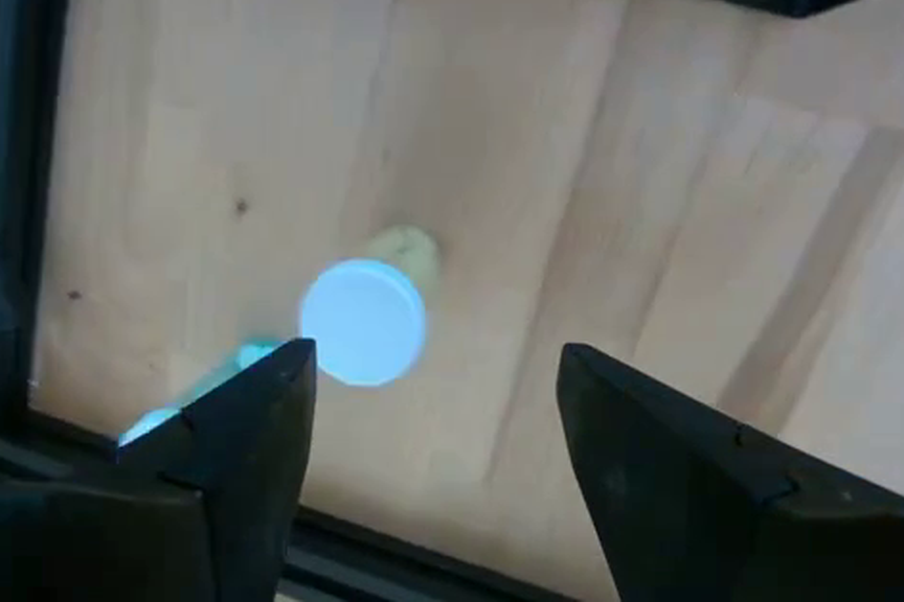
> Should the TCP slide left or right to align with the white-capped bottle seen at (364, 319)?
Left
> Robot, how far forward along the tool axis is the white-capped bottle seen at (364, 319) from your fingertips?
Around 1.3 cm
